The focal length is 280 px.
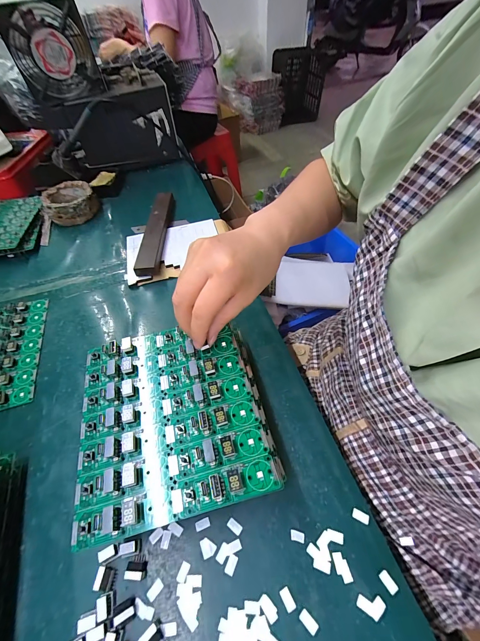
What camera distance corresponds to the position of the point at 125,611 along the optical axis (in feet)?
0.648

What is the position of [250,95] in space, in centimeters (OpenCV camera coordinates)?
(8.1, -185.7, 220.1)

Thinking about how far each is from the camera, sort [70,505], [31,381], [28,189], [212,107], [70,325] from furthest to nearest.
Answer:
[212,107]
[28,189]
[70,325]
[31,381]
[70,505]

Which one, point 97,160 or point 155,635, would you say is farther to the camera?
point 97,160

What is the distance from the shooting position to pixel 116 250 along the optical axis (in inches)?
16.64

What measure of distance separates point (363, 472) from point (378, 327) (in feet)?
0.617

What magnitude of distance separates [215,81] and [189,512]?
4.903 ft

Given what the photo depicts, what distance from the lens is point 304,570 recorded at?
211mm

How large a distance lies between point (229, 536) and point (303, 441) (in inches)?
3.71

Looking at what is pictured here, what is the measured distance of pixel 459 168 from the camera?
0.173m

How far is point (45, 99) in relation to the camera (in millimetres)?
428

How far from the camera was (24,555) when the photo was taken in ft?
0.730

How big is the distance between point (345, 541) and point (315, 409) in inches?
3.87

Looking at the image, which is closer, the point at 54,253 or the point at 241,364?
the point at 241,364

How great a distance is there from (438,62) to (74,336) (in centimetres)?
40.8

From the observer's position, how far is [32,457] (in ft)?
0.861

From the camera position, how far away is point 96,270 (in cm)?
40.8

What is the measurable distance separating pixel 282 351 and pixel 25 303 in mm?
343

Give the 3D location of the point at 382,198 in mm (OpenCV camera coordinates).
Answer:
(116, -100, 226)

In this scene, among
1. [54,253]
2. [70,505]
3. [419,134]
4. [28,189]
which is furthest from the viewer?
[28,189]

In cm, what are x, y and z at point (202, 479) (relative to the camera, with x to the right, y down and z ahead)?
(-2.7, 11.0, 19.9)

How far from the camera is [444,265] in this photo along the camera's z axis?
7.09 inches

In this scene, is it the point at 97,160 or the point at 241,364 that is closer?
the point at 241,364
